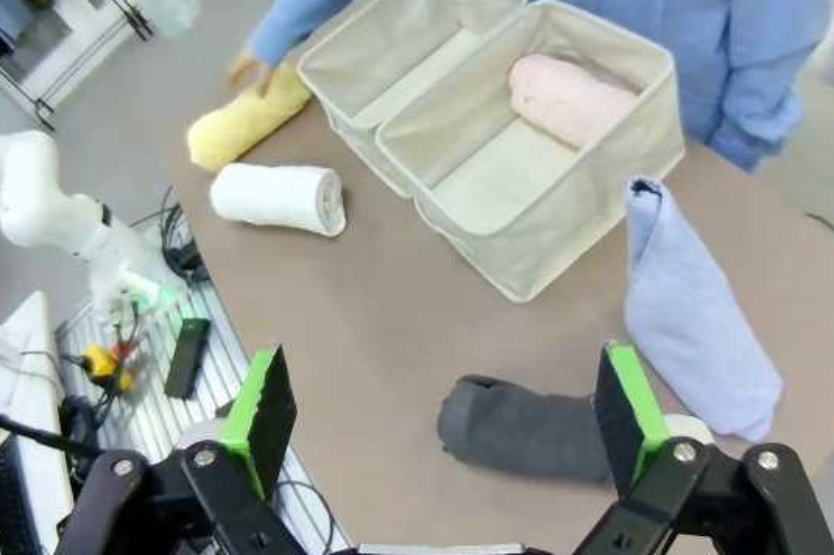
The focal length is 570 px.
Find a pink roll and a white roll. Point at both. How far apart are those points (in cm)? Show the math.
Pink roll: pixel (557, 95), depth: about 64.0 cm
White roll: pixel (282, 197), depth: about 73.6 cm
Offset across the image: about 36.3 cm
Depth offset = 73.6 - 64.0 = 9.6 cm
Total distance = sqrt(offset across the image^2 + depth offset^2) = sqrt(36.3^2 + 9.6^2) = 37.5 cm
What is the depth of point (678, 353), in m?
0.450
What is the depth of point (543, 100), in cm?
64.9
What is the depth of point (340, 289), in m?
0.709
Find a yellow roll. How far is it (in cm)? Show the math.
Pixel: (223, 134)
Edge pixels: (232, 100), (260, 140)
Span in pixels = sqrt((260 - 232)^2 + (140 - 100)^2) = 49 px
Physical span: about 8.2 cm
Depth = focal length * physical span / span in pixels = 570 * 8.2 / 49 = 95.4 cm
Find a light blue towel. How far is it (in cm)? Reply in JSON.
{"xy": [688, 326], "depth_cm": 43.0}
